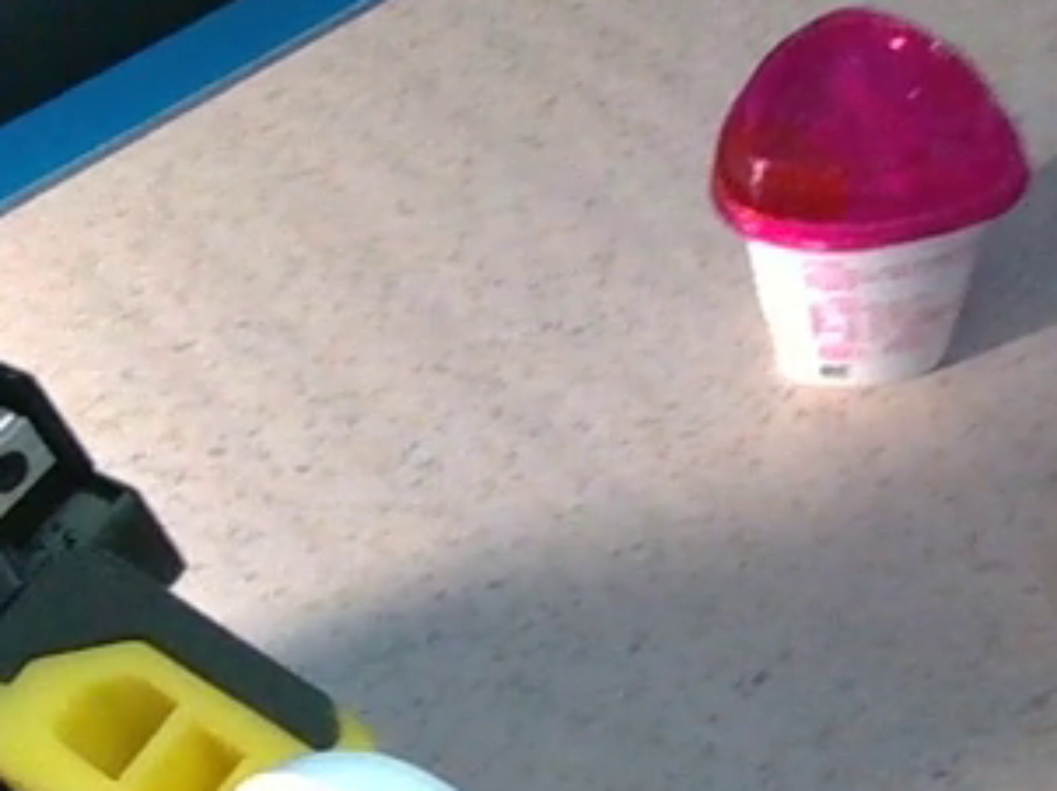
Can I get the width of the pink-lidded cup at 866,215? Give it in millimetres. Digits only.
94
